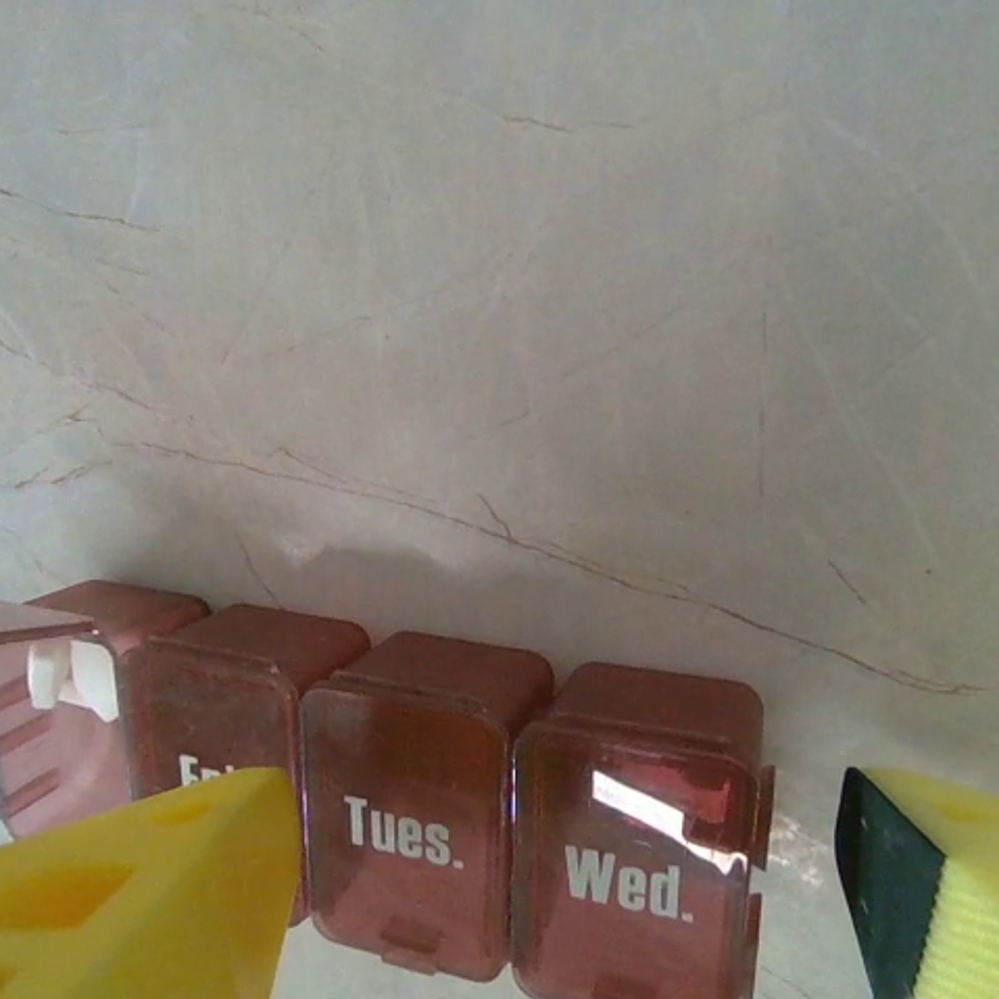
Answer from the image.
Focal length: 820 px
What is the true length of the containers, not its size in pixels? Report lengths in centimeters. Roughly is fine. Return JSON. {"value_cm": 4}
Straight-line distance, the white pill at (x=65, y=678) to the containers at (x=441, y=801)? Report lengths in centimeters. Roughly is fine. Return JSON. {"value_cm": 6}
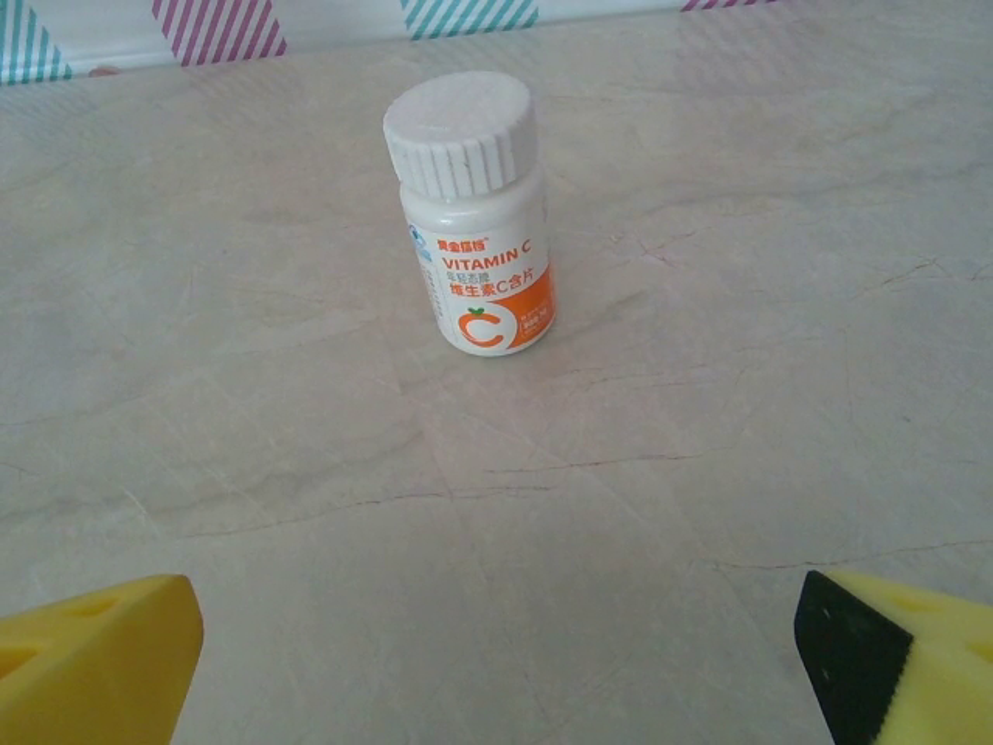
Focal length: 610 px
What is the true length of the bottle, not its size in pixels? Report lengths in centimeters. Roughly is fine. Return JSON. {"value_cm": 9}
